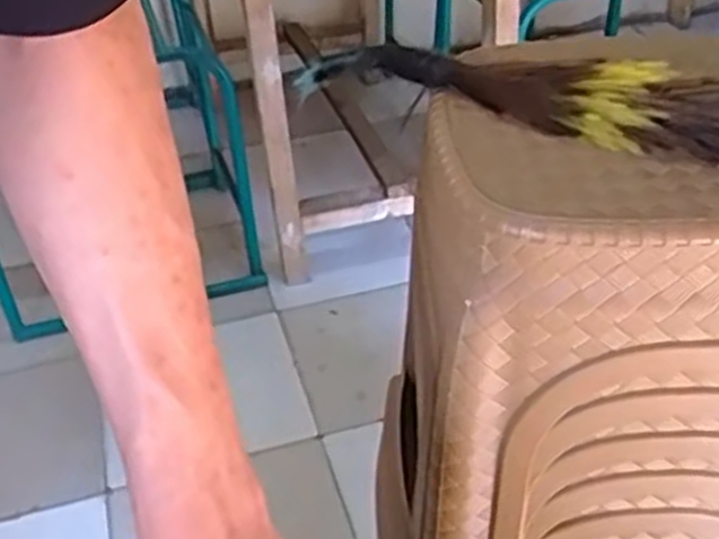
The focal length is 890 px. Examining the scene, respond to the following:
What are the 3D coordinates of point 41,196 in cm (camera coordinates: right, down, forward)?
(-12.7, -2.9, 35.8)

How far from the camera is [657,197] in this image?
0.500m

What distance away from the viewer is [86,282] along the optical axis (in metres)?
0.363

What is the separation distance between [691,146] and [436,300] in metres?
0.182

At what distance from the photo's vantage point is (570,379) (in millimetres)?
525

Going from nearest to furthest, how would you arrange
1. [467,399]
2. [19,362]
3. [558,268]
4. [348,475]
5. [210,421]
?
[210,421]
[558,268]
[467,399]
[348,475]
[19,362]

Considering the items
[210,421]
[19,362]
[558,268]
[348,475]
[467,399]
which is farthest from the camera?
[19,362]

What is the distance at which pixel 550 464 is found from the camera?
56.3 cm

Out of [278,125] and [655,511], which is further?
[278,125]

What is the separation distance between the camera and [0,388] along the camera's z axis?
55.29 inches

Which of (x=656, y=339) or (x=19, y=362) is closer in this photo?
(x=656, y=339)

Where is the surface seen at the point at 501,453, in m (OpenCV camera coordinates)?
(0.090, 0.117, 0.565)

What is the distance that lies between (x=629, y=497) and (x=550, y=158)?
23.2 centimetres

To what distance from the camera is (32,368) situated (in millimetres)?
1438

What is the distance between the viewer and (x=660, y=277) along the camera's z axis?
48.3 cm

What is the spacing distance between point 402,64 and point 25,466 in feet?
3.060

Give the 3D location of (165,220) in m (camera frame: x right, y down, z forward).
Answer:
(-0.080, -0.020, 0.370)

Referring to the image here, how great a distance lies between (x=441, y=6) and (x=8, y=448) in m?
1.167

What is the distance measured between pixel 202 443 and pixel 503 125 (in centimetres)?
30.5

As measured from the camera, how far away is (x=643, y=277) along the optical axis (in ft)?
1.587

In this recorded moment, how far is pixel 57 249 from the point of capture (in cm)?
36.4

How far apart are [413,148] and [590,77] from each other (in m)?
1.509

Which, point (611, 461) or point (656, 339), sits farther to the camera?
point (611, 461)
